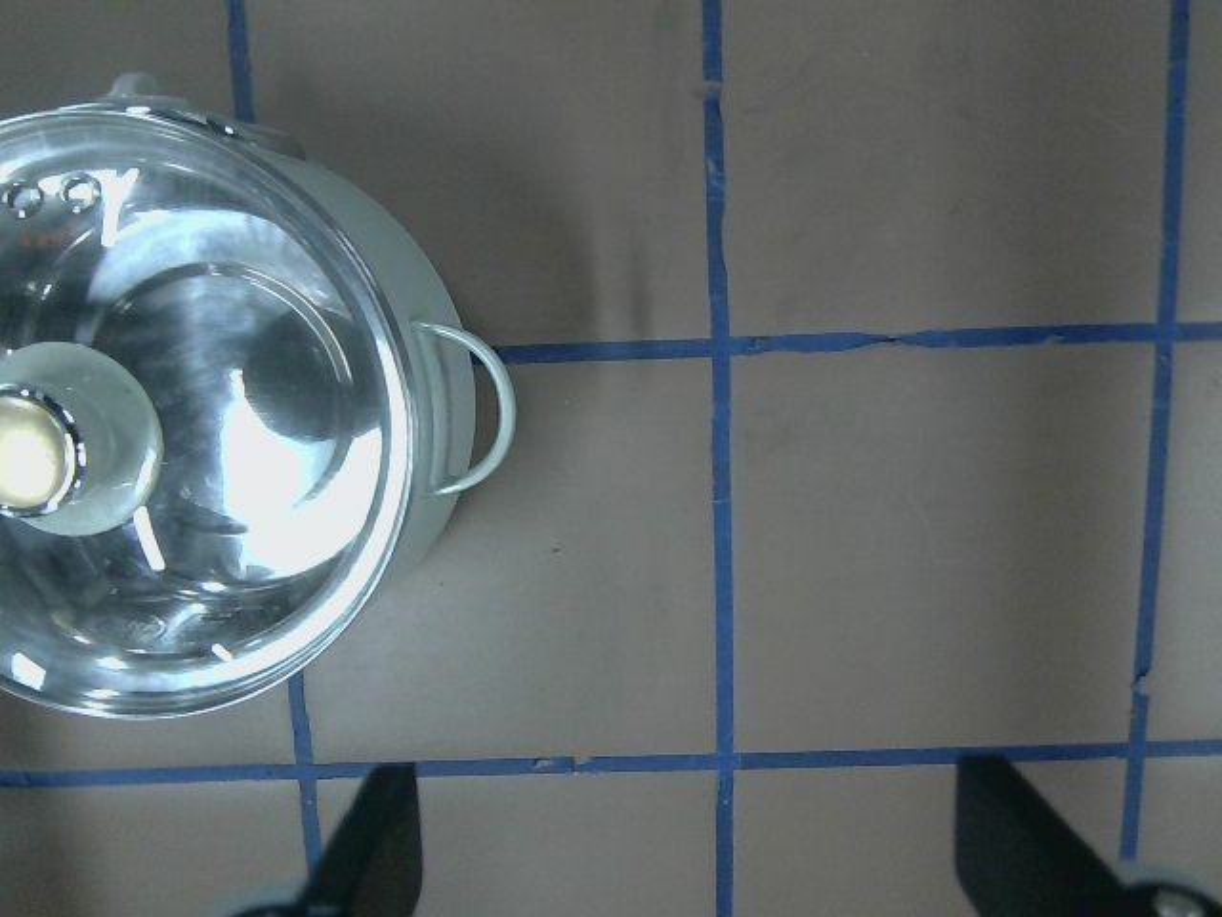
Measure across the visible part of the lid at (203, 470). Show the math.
Actual size: about 22.9 cm
Endpoints: (203, 130), (203, 705)
Size in pixels = 705 - 130 = 575 px
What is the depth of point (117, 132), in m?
0.340
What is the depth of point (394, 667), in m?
0.505
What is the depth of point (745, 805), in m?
0.516
